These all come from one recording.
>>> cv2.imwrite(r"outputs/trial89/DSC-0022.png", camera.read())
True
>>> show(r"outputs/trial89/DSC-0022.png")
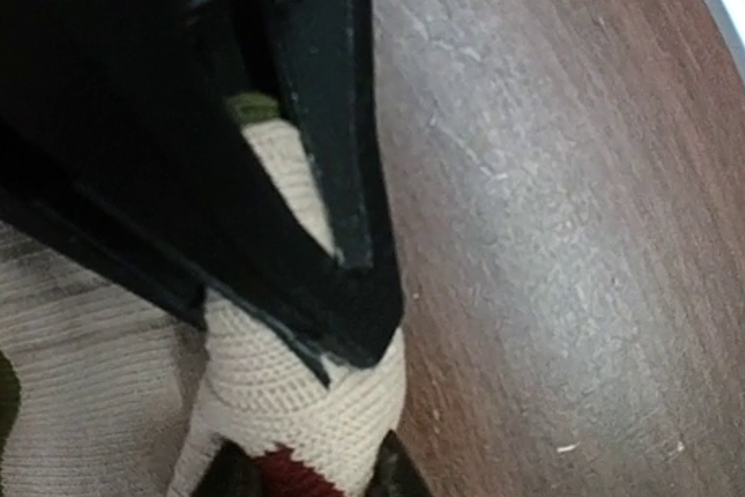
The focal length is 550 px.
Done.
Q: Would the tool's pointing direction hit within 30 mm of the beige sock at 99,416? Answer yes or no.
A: No
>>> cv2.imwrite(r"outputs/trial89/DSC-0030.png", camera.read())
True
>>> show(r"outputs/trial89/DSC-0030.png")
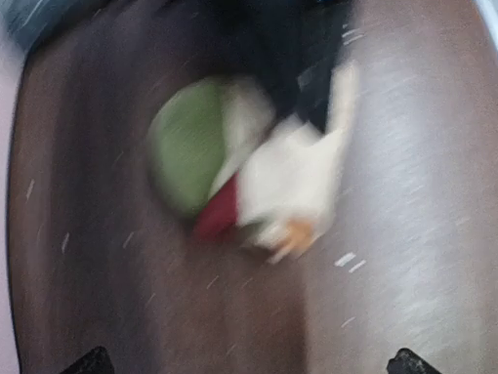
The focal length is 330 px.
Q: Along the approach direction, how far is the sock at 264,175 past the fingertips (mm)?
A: 59 mm
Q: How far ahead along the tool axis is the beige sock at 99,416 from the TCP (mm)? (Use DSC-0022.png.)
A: 8 mm
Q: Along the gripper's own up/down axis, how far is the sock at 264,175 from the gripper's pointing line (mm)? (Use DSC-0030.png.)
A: Up by 43 mm
